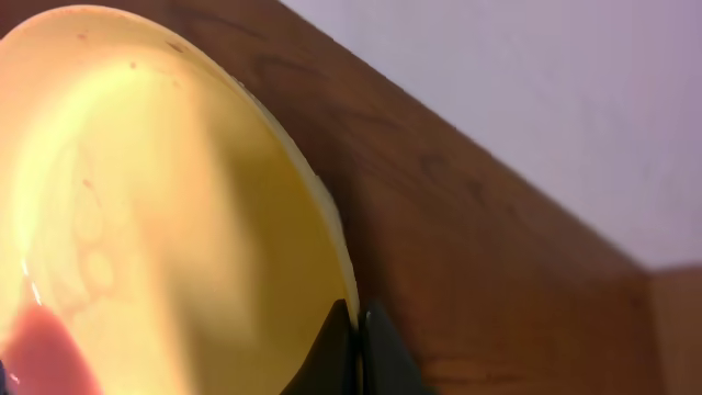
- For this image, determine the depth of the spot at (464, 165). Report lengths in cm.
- Approximately 51.9 cm
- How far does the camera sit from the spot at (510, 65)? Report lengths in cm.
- Approximately 41.1 cm
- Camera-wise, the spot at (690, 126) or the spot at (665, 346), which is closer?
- The spot at (690, 126)
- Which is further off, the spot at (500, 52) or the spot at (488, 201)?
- The spot at (488, 201)
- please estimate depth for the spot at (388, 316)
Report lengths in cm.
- Approximately 37.0 cm
